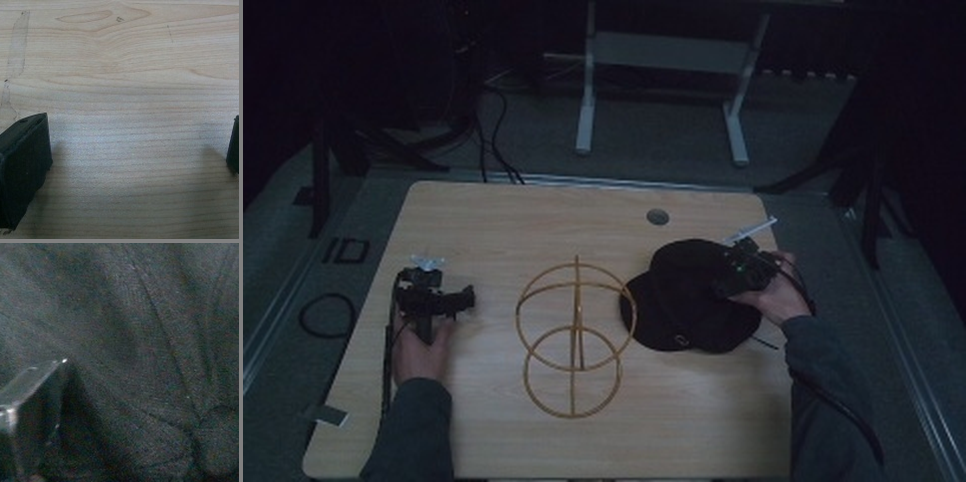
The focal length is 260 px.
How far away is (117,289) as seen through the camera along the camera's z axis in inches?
4.46

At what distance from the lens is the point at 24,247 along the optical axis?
0.436ft

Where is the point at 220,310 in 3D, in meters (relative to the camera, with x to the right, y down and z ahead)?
(0.045, -0.023, 0.111)

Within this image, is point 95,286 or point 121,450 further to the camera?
point 95,286

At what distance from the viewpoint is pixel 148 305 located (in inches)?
4.25

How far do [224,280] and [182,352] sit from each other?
0.041 m

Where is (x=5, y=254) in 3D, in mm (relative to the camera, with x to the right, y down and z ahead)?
(-57, -55, 132)

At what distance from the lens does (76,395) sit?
0.105 metres

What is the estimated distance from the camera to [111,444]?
98mm

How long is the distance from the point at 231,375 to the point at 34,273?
0.103 meters

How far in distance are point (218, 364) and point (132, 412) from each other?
0.042 m

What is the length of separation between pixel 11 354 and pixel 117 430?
2.17 inches

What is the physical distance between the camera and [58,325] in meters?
0.116

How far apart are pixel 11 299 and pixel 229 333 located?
10.0 cm

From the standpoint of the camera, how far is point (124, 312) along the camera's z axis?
0.363 ft

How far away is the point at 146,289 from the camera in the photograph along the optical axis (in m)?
0.110

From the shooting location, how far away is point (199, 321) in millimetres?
109

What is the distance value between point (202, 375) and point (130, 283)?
50 millimetres

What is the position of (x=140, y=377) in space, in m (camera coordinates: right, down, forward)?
(0.009, 0.006, 0.103)

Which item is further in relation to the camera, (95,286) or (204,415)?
(95,286)

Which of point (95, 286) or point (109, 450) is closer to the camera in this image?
point (109, 450)
